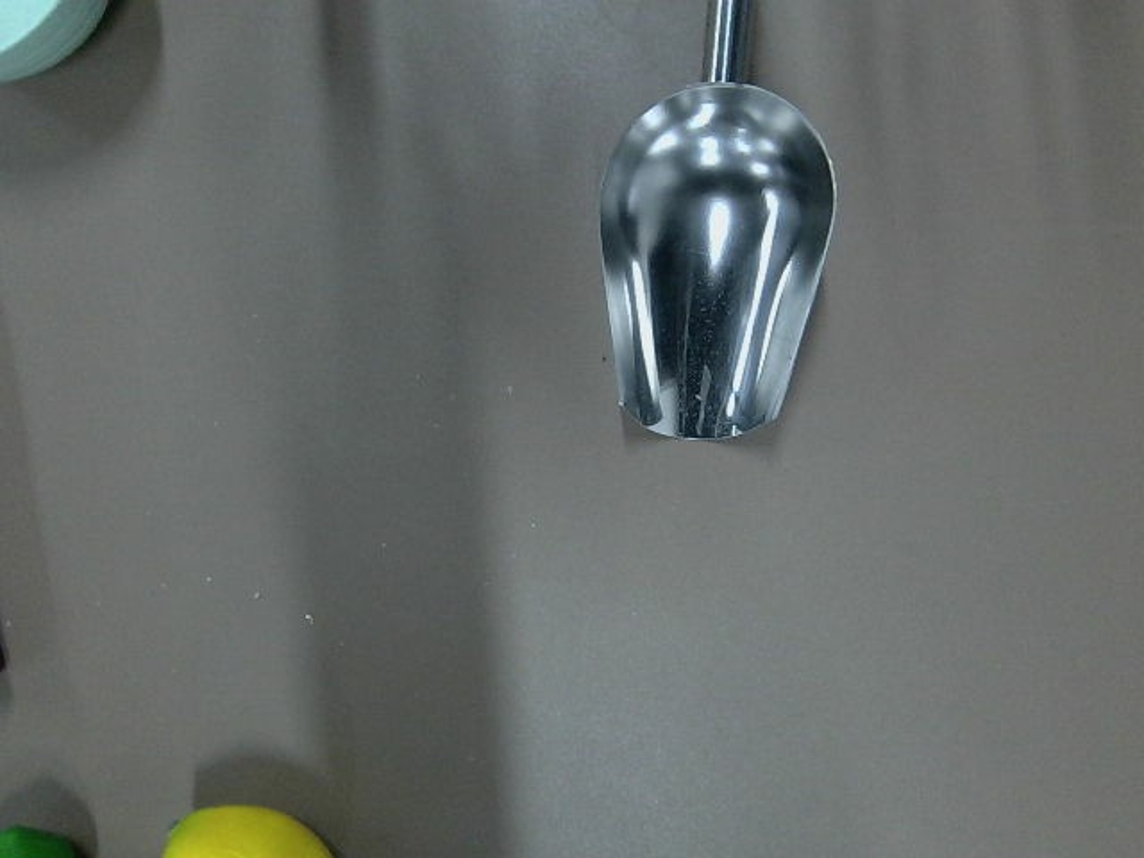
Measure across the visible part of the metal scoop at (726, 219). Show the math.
Physical size ≈ 9.4 cm
Endpoints: (601, 219), (833, 219)
Apparent size = 833 − 601 = 232 px
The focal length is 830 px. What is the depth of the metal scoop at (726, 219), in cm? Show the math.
Depth = focal length × physical size ÷ apparent size = 830 × 9.4 ÷ 232 = 33.6 cm
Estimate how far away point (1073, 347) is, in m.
0.36
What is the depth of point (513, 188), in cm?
38.0
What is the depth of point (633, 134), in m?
0.34
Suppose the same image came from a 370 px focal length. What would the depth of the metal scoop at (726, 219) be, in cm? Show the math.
Depth = focal length × physical size ÷ apparent size = 370 × 9.4 ÷ 232 = 15.0 cm
